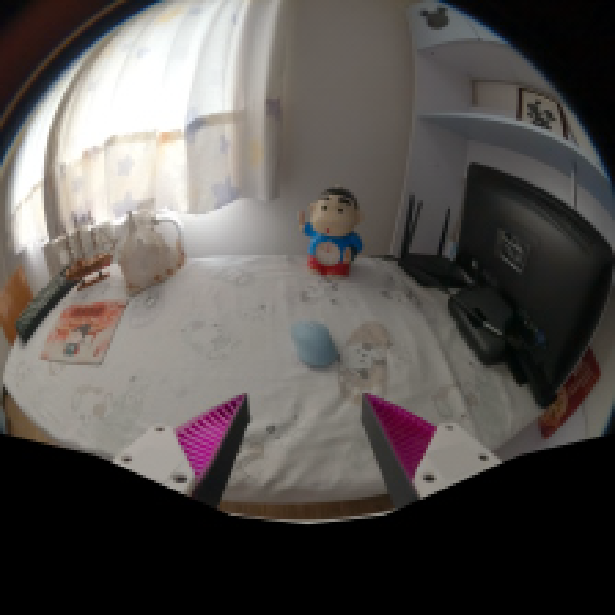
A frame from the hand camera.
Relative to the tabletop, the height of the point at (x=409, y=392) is 0 mm.
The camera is 305 mm above the tabletop.
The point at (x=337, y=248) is 80 mm above the tabletop.
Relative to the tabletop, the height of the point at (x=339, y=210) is 175 mm.
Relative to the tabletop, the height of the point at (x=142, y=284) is 17 mm.
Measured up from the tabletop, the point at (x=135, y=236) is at 129 mm.
